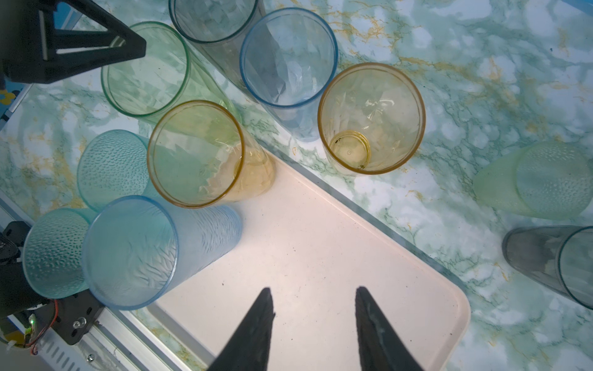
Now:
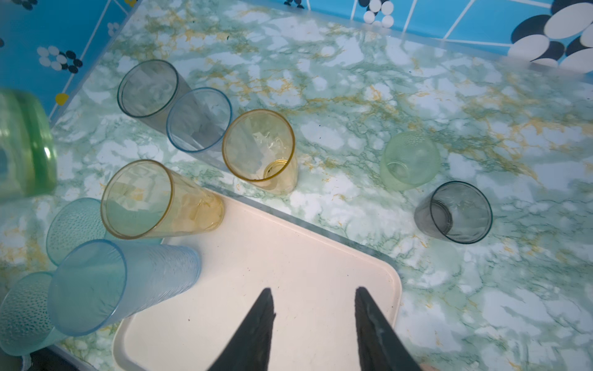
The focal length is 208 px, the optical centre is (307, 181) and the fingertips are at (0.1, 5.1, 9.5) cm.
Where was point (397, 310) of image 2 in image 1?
[458, 339]
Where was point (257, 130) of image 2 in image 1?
[363, 89]
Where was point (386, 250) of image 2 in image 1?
[457, 271]
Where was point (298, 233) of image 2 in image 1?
[358, 225]
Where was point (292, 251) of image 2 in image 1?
[347, 243]
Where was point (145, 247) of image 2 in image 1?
[195, 212]
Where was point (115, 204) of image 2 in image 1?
[164, 151]
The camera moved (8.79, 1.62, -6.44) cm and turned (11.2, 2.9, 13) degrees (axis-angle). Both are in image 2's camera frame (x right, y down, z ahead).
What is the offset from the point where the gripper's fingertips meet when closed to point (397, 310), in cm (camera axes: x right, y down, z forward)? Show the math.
In image 1: (458, 339)
Lens distortion: small
Without the rotation = (458, 339) rotated by (-11.2, -2.9, -13) degrees = (506, 360)
Disparity in x = 506 - 397 = 109 px
Pixels from centre = 506 - 307 = 199 px
Depth = (focal length * move right - pixels from centre * move ahead) / disparity = (208 * 8.79 - 199 * (-6.44)) / 109 = (1828.32 - (-1281.56)) / 109 = 3109.88 / 109 = 28.5 cm
Right of the camera ≈ 12.2 cm
Down from the camera ≈ 16.5 cm
From the fingertips = (right, down, depth) - fingertips = (12.2, 16.5, 28.5) - (0.1, 5.1, 9.5) = (12.1, 11.4, 19.0) cm
Between the fingers? no
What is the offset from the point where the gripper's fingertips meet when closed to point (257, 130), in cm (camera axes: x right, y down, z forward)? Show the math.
In image 1: (363, 89)
Lens distortion: small
Without the rotation = (363, 89) rotated by (-11.2, -2.9, -13) degrees = (333, 127)
Disparity in x = 333 - 257 = 76 px
Pixels from centre = 333 - 307 = 26 px
Depth = (focal length * move right - pixels from centre * move ahead) / disparity = (208 * 8.79 - 26 * (-6.44)) / 76 = (1828.32 - (-167.44)) / 76 = 1995.76 / 76 = 26.3 cm
Right of the camera ≈ -6.3 cm
Down from the camera ≈ -6.1 cm
From the fingertips = (right, down, depth) - fingertips = (-6.3, -6.1, 26.3) - (0.1, 5.1, 9.5) = (-6.4, -11.2, 16.8) cm
Between the fingers? no
